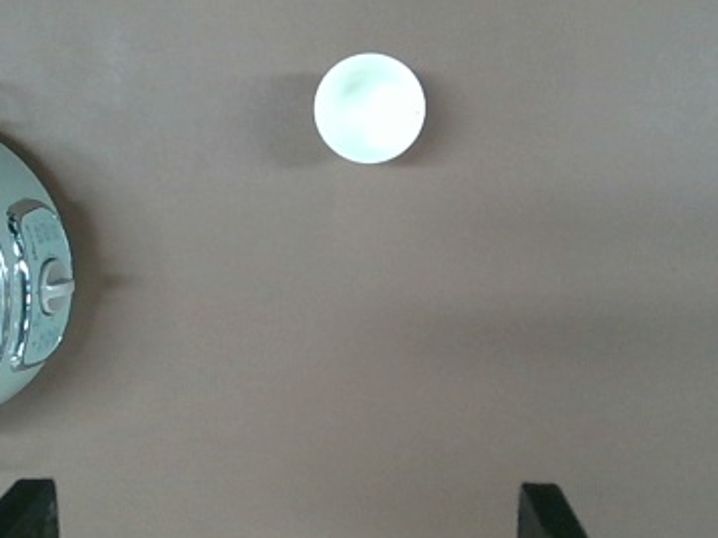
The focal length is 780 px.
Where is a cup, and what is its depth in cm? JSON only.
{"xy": [370, 109], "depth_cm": 57.2}
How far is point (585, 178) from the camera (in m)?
0.638
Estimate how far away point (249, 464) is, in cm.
66.5
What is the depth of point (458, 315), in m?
0.650
